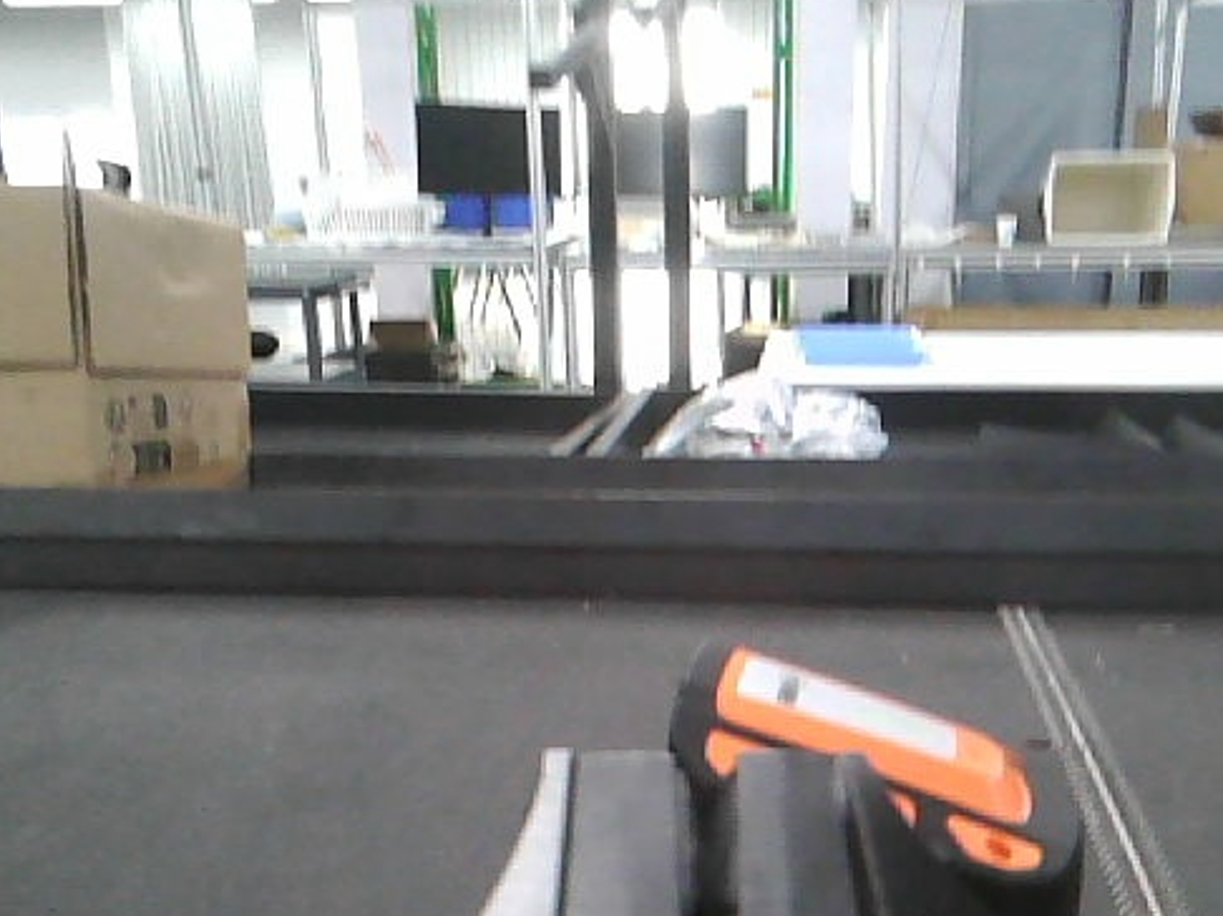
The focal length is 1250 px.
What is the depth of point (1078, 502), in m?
0.860
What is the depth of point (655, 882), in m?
0.095
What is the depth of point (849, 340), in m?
2.284
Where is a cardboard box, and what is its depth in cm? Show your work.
Location: (76, 330)
Edge pixels: (74, 192), (74, 484)
Size in pixels = 484 - 192 = 292 px
Physical size ≈ 21.7 cm
Depth = focal length · physical size / size in pixels = 1250 · 21.7 / 292 = 92.9 cm
